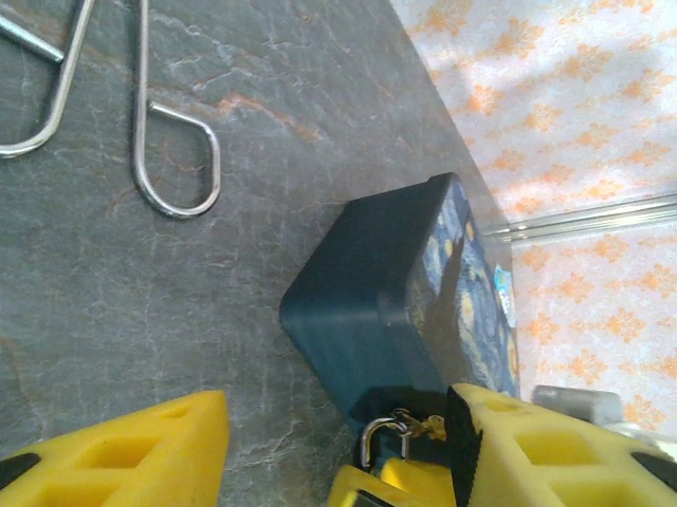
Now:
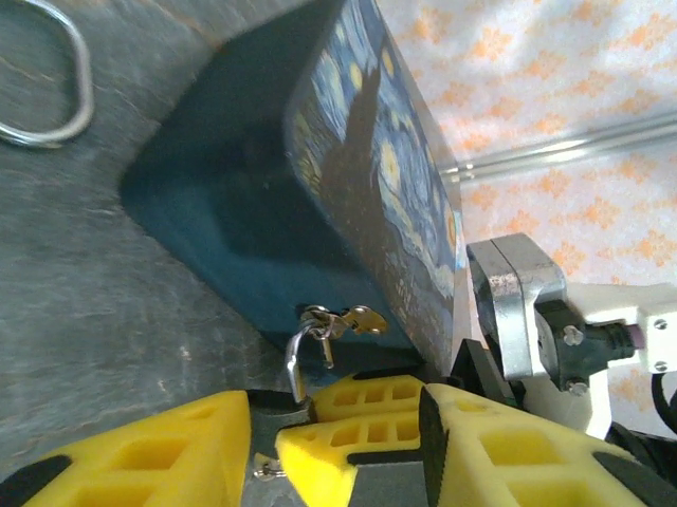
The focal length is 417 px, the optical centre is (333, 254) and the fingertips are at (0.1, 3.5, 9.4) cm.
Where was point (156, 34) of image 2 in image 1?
[261, 129]
